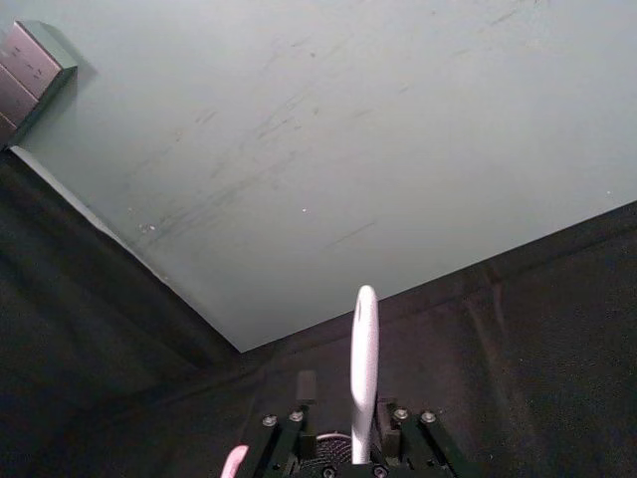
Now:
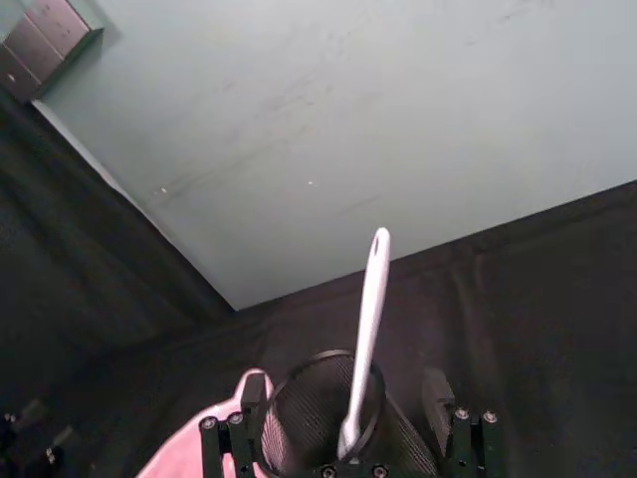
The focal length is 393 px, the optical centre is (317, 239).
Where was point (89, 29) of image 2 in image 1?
[60, 68]
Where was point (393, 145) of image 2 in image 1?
[389, 165]
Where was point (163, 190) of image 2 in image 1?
[152, 228]
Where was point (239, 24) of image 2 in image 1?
[216, 51]
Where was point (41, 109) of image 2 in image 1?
[20, 153]
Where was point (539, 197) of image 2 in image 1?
[551, 208]
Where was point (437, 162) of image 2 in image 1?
[437, 179]
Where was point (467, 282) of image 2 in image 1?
[486, 318]
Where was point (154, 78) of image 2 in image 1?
[133, 113]
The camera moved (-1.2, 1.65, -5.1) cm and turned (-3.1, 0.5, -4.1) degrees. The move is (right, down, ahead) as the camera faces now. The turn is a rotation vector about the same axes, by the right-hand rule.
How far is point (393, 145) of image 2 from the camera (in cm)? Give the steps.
Match in image 1: (389, 165)
Lens distortion: small
With the camera's turn undone = (389, 165) rotated by (3.1, -0.5, 4.1) degrees = (392, 148)
Shift in y = 148 - 145 = 3 px, too small to triangulate
Estimated depth: about 72.4 cm
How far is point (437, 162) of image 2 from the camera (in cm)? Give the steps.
Match in image 1: (437, 179)
Lens distortion: small
With the camera's turn undone = (437, 179) rotated by (3.1, -0.5, 4.1) degrees = (439, 166)
Shift in y = 166 - 162 = 4 px, too small to triangulate
Estimated depth: about 72.6 cm
